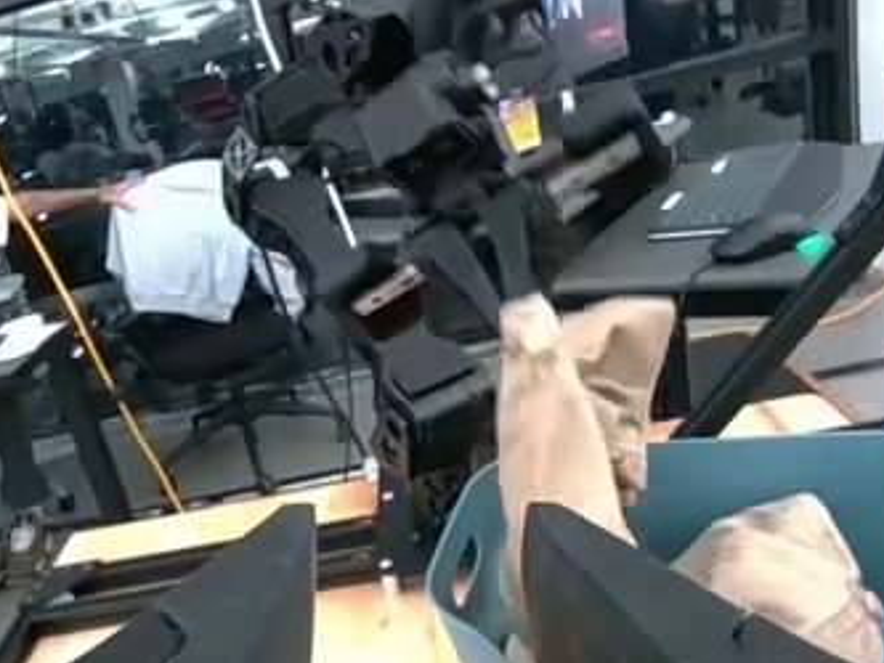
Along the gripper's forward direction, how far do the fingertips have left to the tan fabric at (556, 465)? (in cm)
26 cm forward.

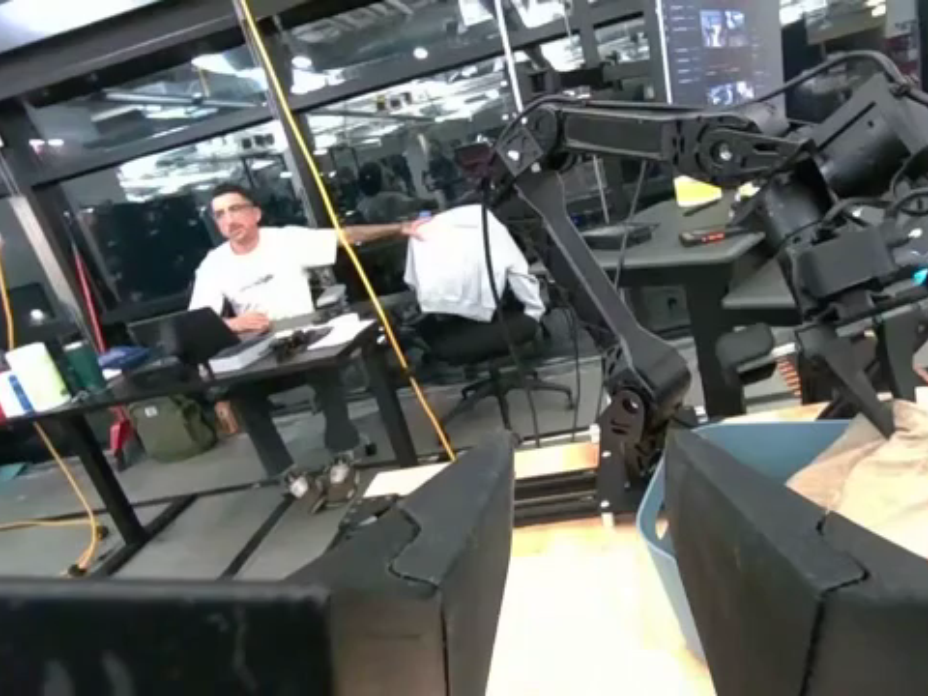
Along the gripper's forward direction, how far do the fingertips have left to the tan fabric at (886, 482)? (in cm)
25 cm forward.

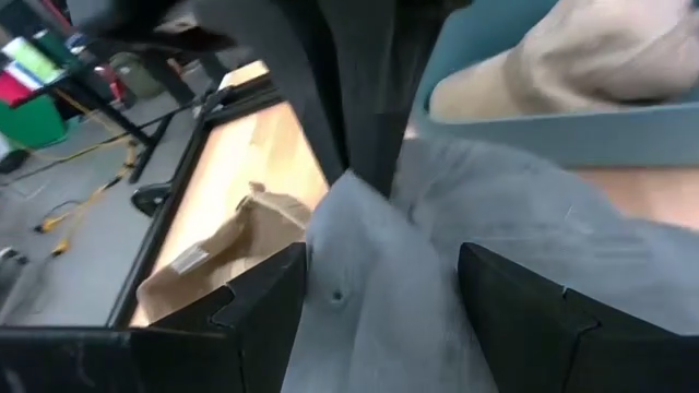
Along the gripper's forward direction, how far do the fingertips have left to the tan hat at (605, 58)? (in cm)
17 cm forward.

